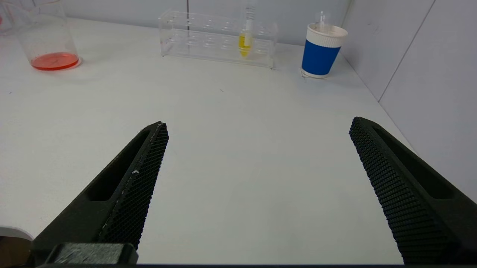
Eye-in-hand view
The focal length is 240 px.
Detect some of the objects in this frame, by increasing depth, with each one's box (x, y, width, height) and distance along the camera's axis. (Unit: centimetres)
- clear plastic beaker: [3, 0, 76, 70], 37.1 cm
- blue paper cup: [301, 23, 47, 56], 45.8 cm
- clear plastic tube: [315, 10, 16, 24], 48.7 cm
- yellow liquid test tube: [239, 32, 14, 26], 50.0 cm

